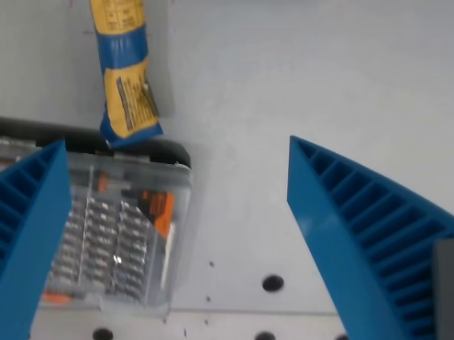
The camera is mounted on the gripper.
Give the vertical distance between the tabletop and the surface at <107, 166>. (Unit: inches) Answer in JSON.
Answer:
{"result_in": 0.7}
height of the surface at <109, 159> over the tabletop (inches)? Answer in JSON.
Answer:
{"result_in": 0.6}
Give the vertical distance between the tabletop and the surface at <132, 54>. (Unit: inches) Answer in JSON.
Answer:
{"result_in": 1.3}
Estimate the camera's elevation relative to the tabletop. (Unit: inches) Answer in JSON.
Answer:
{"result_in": 14.4}
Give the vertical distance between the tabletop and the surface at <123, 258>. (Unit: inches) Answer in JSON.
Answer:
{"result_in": 0.9}
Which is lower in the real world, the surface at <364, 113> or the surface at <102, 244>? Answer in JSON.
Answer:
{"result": "surface at <364, 113>"}
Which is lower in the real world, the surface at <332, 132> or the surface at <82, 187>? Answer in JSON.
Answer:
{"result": "surface at <332, 132>"}
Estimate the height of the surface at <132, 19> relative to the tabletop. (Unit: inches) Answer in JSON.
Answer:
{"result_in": 1.3}
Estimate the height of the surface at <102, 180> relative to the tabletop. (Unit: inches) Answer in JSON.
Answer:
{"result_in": 0.8}
